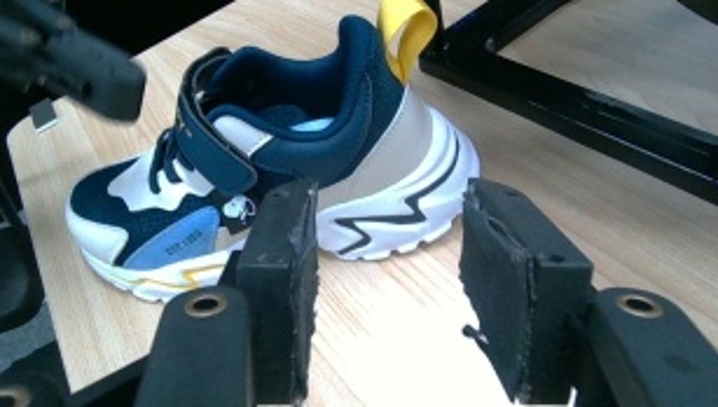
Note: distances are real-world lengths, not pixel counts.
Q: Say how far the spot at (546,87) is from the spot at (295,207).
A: About 244 millimeters.
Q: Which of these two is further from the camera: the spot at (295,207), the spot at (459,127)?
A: The spot at (459,127).
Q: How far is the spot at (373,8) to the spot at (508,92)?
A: About 184 millimeters.
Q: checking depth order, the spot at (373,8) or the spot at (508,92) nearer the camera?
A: The spot at (508,92).
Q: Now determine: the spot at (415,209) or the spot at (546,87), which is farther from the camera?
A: The spot at (546,87).
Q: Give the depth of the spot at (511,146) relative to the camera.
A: About 286 millimeters.
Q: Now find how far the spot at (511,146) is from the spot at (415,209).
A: About 81 millimeters.
